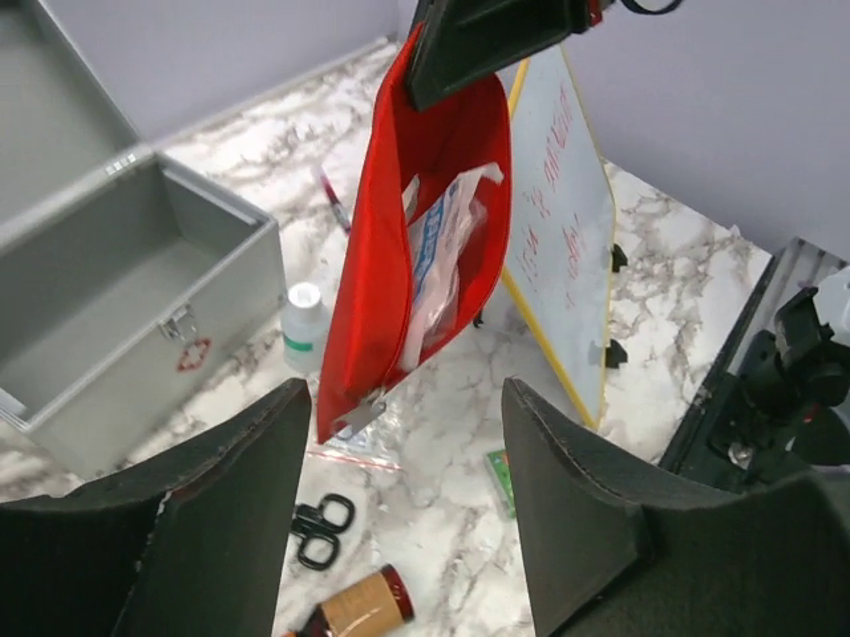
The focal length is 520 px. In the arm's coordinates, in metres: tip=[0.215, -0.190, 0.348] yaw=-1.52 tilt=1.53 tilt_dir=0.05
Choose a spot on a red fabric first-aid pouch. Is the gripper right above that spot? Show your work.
Red fabric first-aid pouch: at (446, 140)
Where the gripper would land: (372, 592)
Gap right in the picture ≈ 0.018 m
Gap up in the picture ≈ 0.158 m
Picture right, in the arm's axes = (cos(yaw), sin(yaw)) = (cos(-1.52), sin(-1.52)) = (0.051, -0.999)
Picture up, in the arm's axes = (-sin(yaw), cos(yaw)) = (0.999, 0.051)
Move = gap right · picture right + gap up · picture up = 0.018 · (0.051, -0.999) + 0.158 · (0.999, 0.051) = (0.159, -0.010) m
Goal = tip + move = (0.215, -0.190) + (0.159, -0.010) = (0.374, -0.200) m
Length of the move = √(0.159² + (-0.010)²) = 0.159 m
Lined up (within 0.02 m)? 0.159 ≥ 0.02, so no
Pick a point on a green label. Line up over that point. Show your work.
Green label: at (290, 344)
Where the gripper would land: (372, 592)
Gap right in the picture ≈ -0.091 m
Gap up in the picture ≈ 0.206 m
Picture right, in the arm's axes = (cos(yaw), sin(yaw)) = (cos(-1.52), sin(-1.52)) = (0.051, -0.999)
Picture up, in the arm's axes = (-sin(yaw), cos(yaw)) = (0.999, 0.051)
Move = gap right · picture right + gap up · picture up = -0.091 · (0.051, -0.999) + 0.206 · (0.999, 0.051) = (0.201, 0.101) m
Goal = tip + move = (0.215, -0.190) + (0.201, 0.101) = (0.416, -0.089) m
Length of the move = √(0.201² + 0.101²) = 0.225 m
Lined up before moving (within 0.02 m)? 0.225 ≥ 0.02, so no
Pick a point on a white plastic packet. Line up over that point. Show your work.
White plastic packet: at (441, 232)
Where the gripper would land: (372, 592)
Gap right in the picture ≈ 0.016 m
Gap up in the picture ≈ 0.103 m
Picture right, in the arm's axes = (cos(yaw), sin(yaw)) = (cos(-1.52), sin(-1.52)) = (0.051, -0.999)
Picture up, in the arm's axes = (-sin(yaw), cos(yaw)) = (0.999, 0.051)
Move = gap right · picture right + gap up · picture up = 0.016 · (0.051, -0.999) + 0.103 · (0.999, 0.051) = (0.104, -0.011) m
Goal = tip + move = (0.215, -0.190) + (0.104, -0.011) = (0.319, -0.201) m
Length of the move = √(0.104² + (-0.011)²) = 0.105 m
Lined up before moving (within 0.02 m)? 0.105 ≥ 0.02, so no
